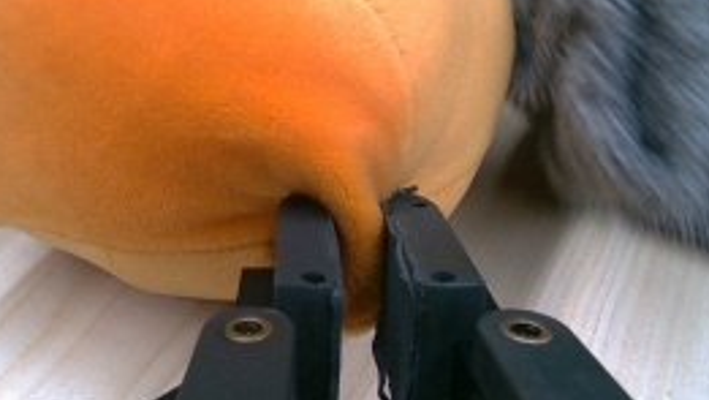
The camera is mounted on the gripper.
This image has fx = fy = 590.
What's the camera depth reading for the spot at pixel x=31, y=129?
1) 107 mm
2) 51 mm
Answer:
1) 107 mm
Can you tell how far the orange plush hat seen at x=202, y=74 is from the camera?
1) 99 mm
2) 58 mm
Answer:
1) 99 mm
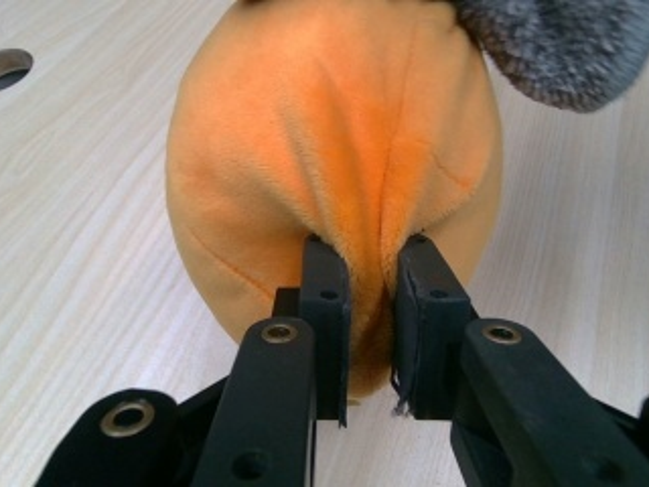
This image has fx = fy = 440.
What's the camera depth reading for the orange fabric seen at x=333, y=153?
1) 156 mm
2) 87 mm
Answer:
2) 87 mm
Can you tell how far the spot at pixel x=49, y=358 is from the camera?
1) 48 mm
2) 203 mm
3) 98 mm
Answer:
2) 203 mm
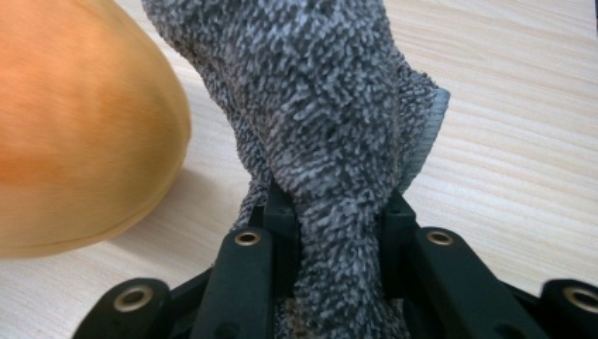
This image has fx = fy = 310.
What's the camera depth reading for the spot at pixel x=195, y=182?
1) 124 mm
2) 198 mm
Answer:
2) 198 mm
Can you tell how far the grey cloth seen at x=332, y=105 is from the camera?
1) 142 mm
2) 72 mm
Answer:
2) 72 mm
